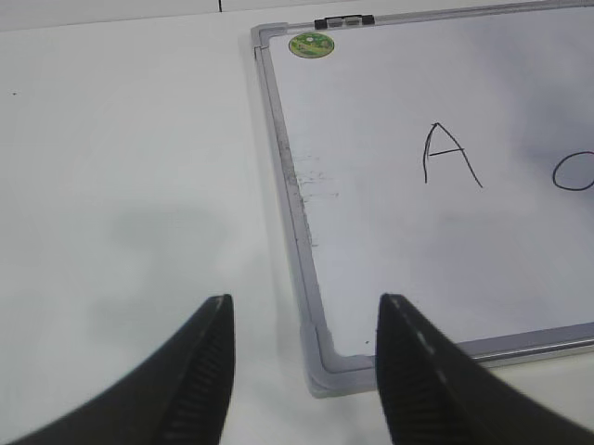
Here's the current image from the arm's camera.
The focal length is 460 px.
Depth to the surface at (298, 172), please. (in centimeters) -> 42.5
Distance between the surface at (255, 380) and the surface at (264, 174) please
(in centimeters) -> 19.3
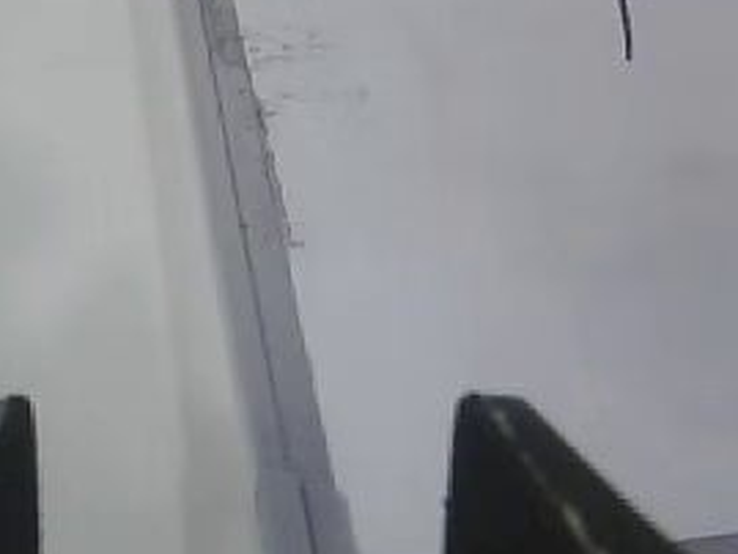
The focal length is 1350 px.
Depth to the surface at (506, 218), please. (in centimeters) -> 38.7
Distance between the surface at (503, 538) and the surface at (657, 218) please
(in centimeters) -> 29.9
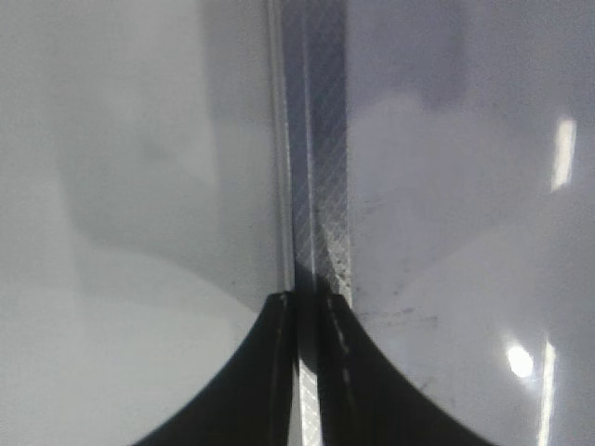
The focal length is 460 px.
Depth to the surface at (575, 94), please. (in centimeters) -> 13.5
Distance between the surface at (278, 246) and the surface at (85, 370) please
(in centimeters) -> 6.3
